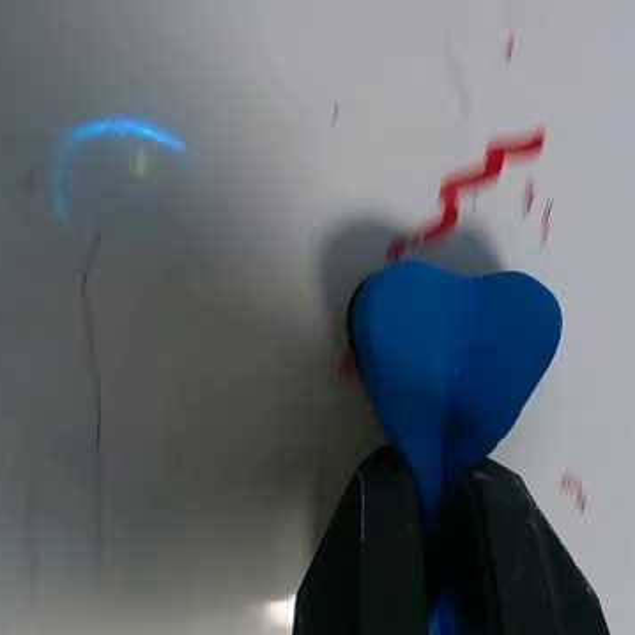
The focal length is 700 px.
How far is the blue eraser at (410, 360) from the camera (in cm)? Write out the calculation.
True span ≈ 3.3 cm
Edges: (349, 322), (512, 422)
Span in the image = √((512 - 349)² + (422 - 322)²) = 191 px
Distance from the camera = focal length × true span / span in the image = 700 × 3.3 / 191 = 12.1 cm
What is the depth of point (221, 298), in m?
0.112
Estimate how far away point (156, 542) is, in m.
0.118
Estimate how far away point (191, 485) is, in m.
0.119
